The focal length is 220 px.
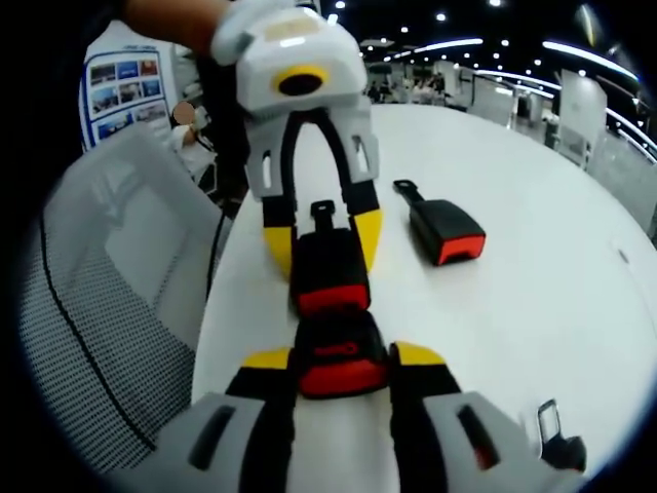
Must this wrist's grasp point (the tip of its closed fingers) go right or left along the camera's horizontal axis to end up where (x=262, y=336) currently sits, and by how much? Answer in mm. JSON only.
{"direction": "left", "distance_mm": 57}

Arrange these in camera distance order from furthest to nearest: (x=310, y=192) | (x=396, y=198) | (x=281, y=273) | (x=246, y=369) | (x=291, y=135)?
(x=310, y=192), (x=396, y=198), (x=281, y=273), (x=291, y=135), (x=246, y=369)

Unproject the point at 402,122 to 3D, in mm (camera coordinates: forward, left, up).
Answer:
(638, -234, 451)

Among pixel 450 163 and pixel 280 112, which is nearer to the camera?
pixel 280 112

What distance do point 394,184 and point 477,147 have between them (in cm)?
36.5

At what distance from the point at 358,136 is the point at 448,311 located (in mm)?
141

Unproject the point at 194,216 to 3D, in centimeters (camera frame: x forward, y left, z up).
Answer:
(21.5, 16.8, 4.2)

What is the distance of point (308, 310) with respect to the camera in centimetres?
13.1

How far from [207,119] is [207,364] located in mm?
1101

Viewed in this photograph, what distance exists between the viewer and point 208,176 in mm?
1386

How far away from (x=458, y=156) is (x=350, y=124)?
1.158 ft

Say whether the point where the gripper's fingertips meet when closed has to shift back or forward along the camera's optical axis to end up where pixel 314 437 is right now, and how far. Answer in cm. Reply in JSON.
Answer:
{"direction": "back", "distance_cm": 3.7}

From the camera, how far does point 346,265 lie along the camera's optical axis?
0.143m

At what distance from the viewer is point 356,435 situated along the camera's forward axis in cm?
8.8

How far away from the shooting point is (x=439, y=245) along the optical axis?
15.4 cm

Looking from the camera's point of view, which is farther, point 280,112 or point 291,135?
point 291,135

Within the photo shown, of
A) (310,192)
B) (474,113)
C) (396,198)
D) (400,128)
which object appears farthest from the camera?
(474,113)

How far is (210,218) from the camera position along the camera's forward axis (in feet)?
0.776

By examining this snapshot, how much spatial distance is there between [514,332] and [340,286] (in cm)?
13.7

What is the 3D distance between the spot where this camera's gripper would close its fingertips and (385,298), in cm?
5.1

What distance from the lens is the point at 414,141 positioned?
1.471ft

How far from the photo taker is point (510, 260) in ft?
0.526

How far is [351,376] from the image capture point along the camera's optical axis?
9.6 cm

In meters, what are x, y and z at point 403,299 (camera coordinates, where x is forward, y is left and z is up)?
(0.152, -0.050, -0.035)

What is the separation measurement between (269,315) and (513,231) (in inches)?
10.57

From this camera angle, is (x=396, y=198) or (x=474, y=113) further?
(x=474, y=113)

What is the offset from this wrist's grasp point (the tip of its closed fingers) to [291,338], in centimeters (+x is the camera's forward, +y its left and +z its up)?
(1.4, 3.5, 0.2)
